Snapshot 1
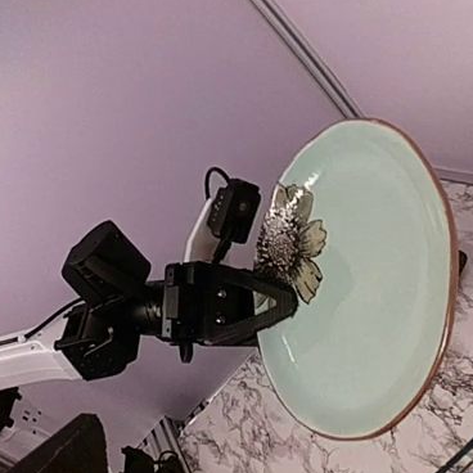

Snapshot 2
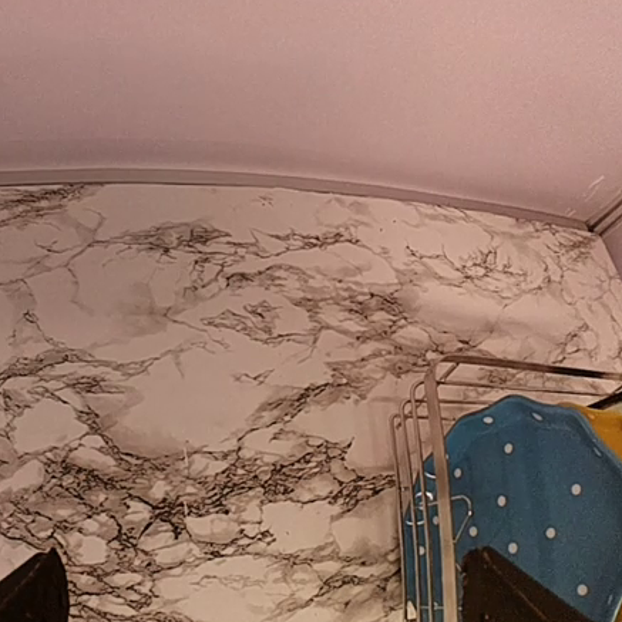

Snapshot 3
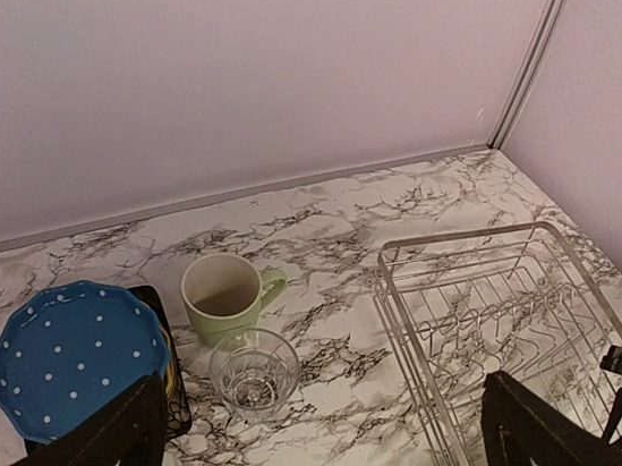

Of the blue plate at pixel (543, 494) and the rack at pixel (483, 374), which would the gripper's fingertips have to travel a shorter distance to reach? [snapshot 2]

The blue plate

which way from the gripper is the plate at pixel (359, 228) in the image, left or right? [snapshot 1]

Right

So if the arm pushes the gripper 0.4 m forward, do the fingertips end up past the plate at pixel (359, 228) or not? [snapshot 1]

Yes

